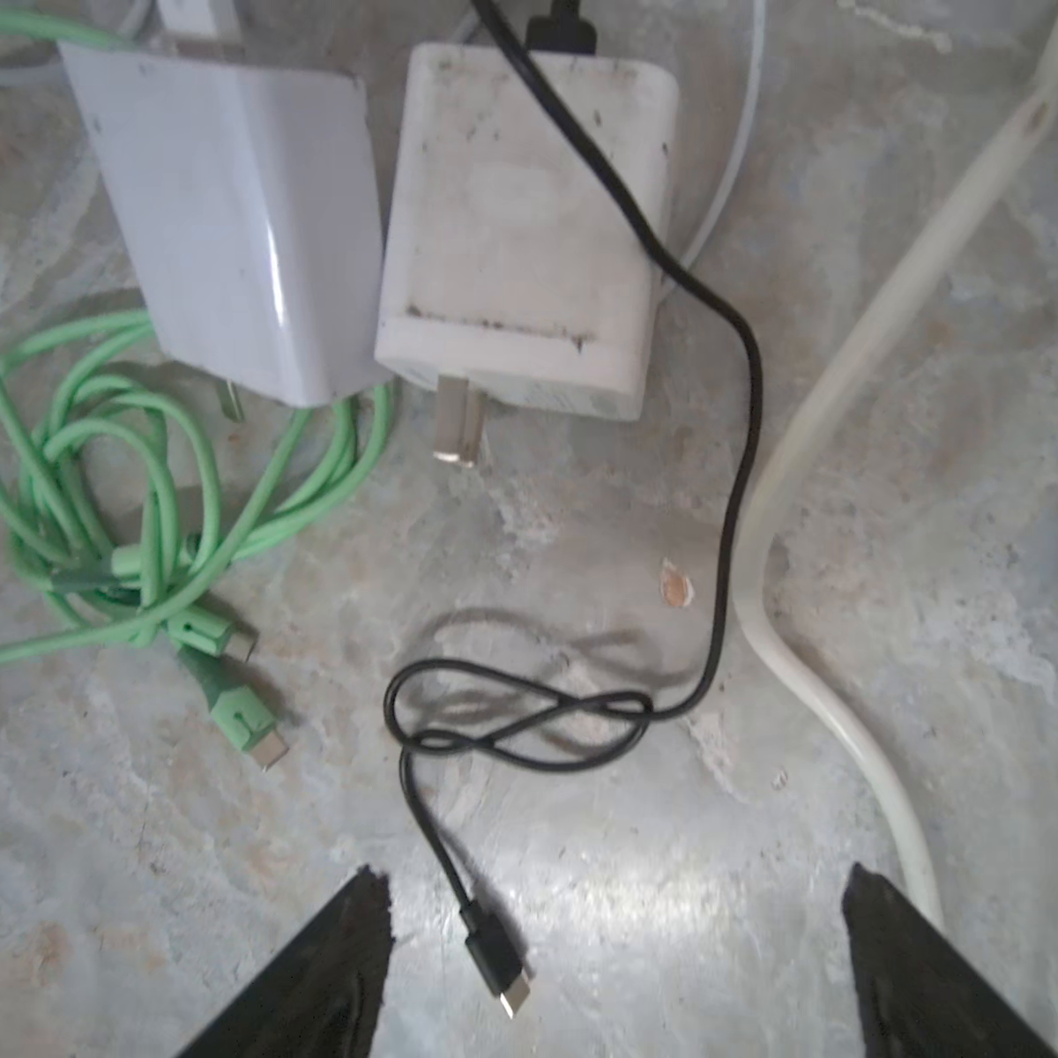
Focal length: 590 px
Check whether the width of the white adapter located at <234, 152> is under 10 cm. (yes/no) Yes.
